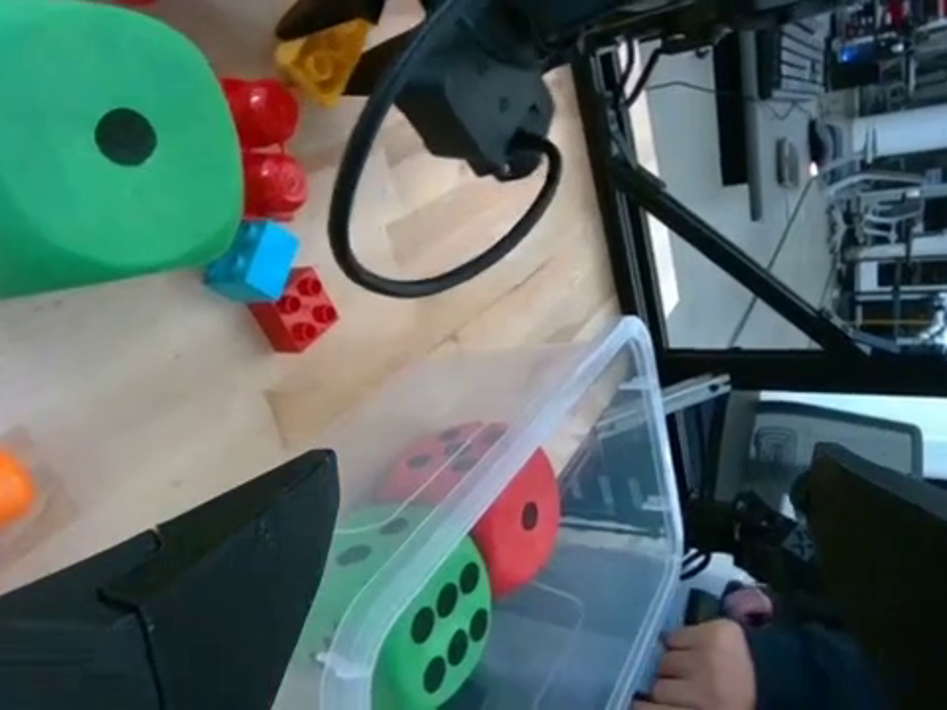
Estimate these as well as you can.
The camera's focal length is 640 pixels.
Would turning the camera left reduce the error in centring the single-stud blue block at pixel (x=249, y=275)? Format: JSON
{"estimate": "yes"}
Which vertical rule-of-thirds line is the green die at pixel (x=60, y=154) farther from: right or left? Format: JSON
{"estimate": "right"}
